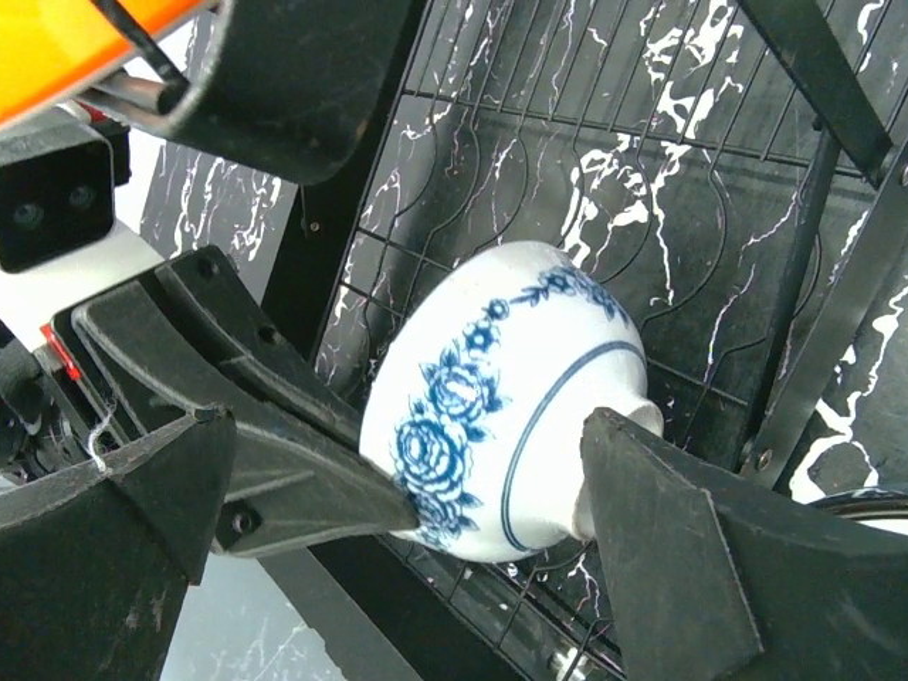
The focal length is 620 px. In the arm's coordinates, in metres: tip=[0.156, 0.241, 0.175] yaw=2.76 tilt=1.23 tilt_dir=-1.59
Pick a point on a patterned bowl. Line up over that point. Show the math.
Patterned bowl: pixel (501, 412)
Where the gripper would land: (483, 425)
Offset right in the picture ~ 0.004 m
Offset up in the picture ~ 0.004 m
Picture right, in the arm's axes = (cos(yaw), sin(yaw)) = (cos(2.76), sin(2.76)) = (-0.928, 0.372)
Picture up, in the arm's axes = (-sin(yaw), cos(yaw)) = (-0.372, -0.928)
Move = offset right * picture right + offset up * picture up = 0.004 * (-0.928, 0.372) + 0.004 * (-0.372, -0.928) = (-0.005, -0.002) m
Target = tip + move = (0.156, 0.241) + (-0.005, -0.002) = (0.151, 0.239) m
Distance to move = sqrt((-0.005)**2 + (-0.002)**2) = 0.005 m
Already lined up (within 0.02 m)? 0.005 < 0.02, so yes
